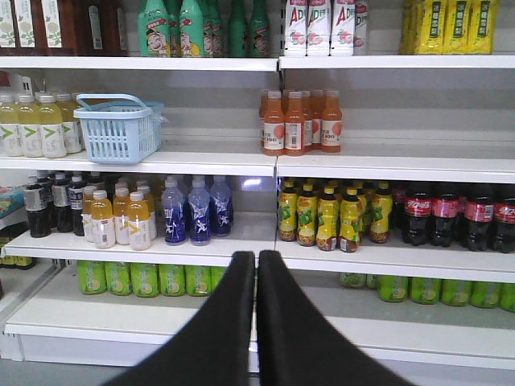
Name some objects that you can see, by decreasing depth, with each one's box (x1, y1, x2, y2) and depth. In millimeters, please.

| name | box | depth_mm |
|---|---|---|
| green can | [442, 279, 472, 306] | 1396 |
| orange juice bottle | [321, 91, 342, 153] | 1268 |
| dark cola bottle | [402, 182, 432, 246] | 1266 |
| green can | [105, 262, 132, 296] | 1263 |
| green can | [159, 265, 186, 297] | 1255 |
| green can | [130, 263, 159, 298] | 1255 |
| green can | [186, 265, 212, 297] | 1252 |
| dark cola bottle | [462, 183, 495, 251] | 1227 |
| blue bottle | [210, 175, 232, 237] | 1153 |
| blue bottle | [188, 179, 212, 245] | 1113 |
| light blue plastic basket | [74, 93, 163, 165] | 1108 |
| blue bottle | [162, 176, 187, 245] | 1107 |
| yellow package | [416, 0, 447, 55] | 1088 |
| yellow package | [443, 0, 471, 54] | 1072 |
| green glass bottle | [249, 0, 270, 58] | 1067 |
| yellow package | [467, 0, 499, 55] | 1066 |
| green glass bottle | [229, 0, 248, 58] | 1062 |
| orange juice bottle | [263, 91, 285, 156] | 1043 |
| orange juice bottle | [284, 92, 306, 156] | 1029 |

